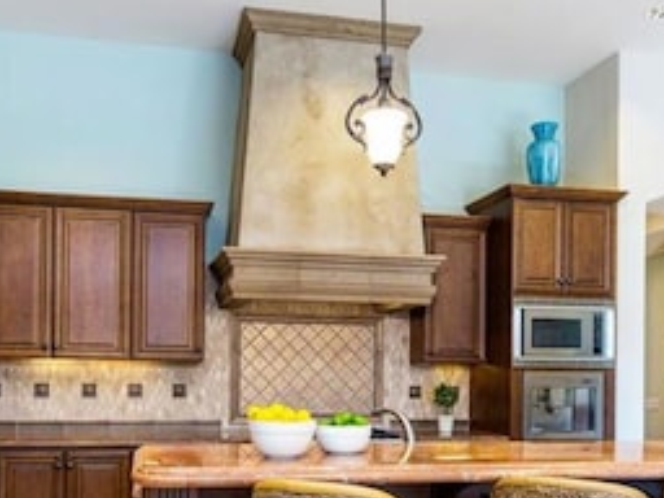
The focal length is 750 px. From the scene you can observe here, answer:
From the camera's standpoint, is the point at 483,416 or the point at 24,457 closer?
the point at 24,457

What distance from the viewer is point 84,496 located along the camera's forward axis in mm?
4174

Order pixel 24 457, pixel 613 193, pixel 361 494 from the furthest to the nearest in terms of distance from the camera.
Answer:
pixel 613 193 > pixel 24 457 > pixel 361 494

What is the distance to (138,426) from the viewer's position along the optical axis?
4.84 meters

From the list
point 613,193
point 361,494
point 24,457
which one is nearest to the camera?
point 361,494

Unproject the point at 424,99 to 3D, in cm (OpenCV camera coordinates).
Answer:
(66, -104, 573)

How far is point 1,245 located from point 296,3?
2.28m

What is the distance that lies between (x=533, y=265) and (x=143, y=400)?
2.75 m

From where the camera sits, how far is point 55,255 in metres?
4.60

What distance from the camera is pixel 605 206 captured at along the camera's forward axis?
5176mm

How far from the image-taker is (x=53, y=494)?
414 centimetres

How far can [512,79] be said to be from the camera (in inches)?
230

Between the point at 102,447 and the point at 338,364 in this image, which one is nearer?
the point at 102,447

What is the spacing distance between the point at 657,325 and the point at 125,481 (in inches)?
246

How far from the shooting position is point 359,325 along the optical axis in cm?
531

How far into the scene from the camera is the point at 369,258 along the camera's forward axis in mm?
4619

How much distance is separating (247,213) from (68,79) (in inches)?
63.3

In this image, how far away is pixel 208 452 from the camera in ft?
8.26

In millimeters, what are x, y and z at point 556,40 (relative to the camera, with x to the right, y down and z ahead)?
(1445, -1308, 5173)

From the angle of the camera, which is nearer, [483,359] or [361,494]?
[361,494]

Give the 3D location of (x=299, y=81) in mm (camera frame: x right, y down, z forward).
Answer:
(-210, -993, 4814)

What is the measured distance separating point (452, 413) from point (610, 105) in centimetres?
240

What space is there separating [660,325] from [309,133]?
17.4 feet
